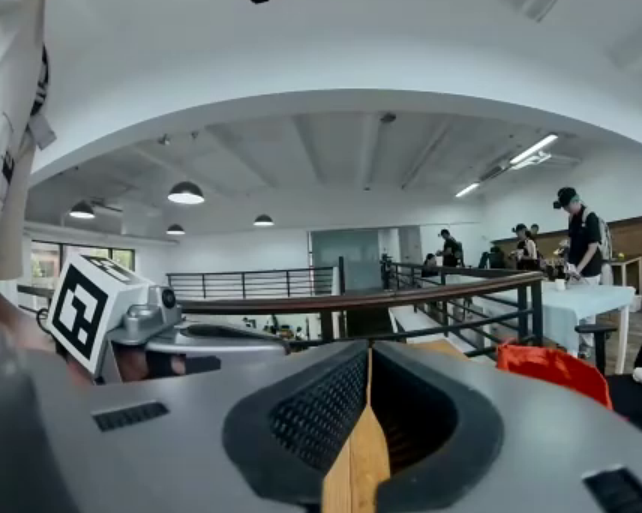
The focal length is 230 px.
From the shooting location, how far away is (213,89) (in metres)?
1.204

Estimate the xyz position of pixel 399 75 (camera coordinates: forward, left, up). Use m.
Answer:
(1.068, -0.431, 1.100)

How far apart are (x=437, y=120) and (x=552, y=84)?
244.0 centimetres

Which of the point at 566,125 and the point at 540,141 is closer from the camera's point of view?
the point at 566,125

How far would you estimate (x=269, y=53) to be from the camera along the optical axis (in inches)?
45.94

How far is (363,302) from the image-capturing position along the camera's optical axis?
3.731ft

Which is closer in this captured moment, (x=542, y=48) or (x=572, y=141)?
(x=542, y=48)

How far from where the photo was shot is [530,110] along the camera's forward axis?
38.13 inches

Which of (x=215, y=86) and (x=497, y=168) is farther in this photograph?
(x=497, y=168)

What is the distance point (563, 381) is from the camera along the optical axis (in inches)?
8.02

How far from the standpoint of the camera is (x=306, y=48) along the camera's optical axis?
1.139 metres

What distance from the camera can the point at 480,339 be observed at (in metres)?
2.007

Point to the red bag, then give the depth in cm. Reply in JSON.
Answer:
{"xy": [554, 371], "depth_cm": 22.3}

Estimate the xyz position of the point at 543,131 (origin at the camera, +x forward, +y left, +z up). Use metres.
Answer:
(2.562, -4.074, 2.336)

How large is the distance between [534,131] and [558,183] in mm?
1483

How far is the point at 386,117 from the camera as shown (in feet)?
7.747

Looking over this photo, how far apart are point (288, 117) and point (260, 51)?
8.000 feet

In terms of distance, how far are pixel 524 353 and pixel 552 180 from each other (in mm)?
5796
